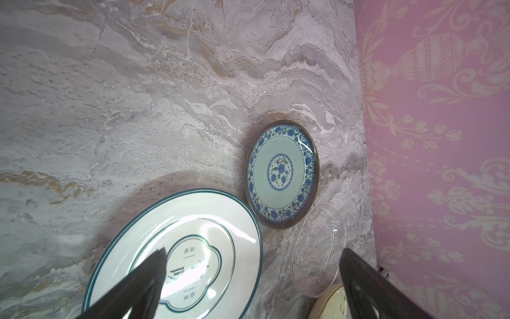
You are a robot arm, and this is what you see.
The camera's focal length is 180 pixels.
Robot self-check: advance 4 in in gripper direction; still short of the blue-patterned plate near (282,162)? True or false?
true
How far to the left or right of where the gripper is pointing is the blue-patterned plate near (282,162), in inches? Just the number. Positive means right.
+1.9
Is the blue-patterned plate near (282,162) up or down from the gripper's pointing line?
down
